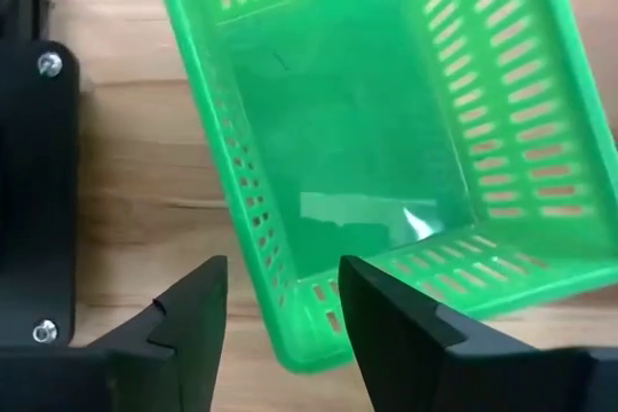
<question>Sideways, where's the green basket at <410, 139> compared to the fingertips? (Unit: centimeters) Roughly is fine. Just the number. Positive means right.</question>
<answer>6</answer>
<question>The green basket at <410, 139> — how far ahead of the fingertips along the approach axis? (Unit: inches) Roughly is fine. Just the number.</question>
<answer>3</answer>
